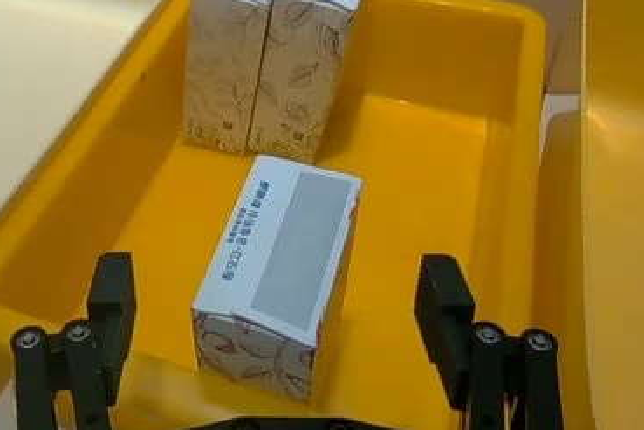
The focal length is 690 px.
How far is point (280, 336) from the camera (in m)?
0.176
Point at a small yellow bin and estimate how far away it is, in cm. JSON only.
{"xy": [435, 112], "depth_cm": 38.2}
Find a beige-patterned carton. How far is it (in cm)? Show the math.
Pixel: (311, 16)
Edge pixels: (268, 32), (343, 54)
Apparent span = sqrt((343 - 268)^2 + (54 - 32)^2) = 78 px
Real span: about 3.4 cm
Distance from the camera = focal length * real span / apparent span = 690 * 3.4 / 78 = 30.1 cm
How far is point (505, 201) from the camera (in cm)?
25.7
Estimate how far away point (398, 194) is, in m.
0.342
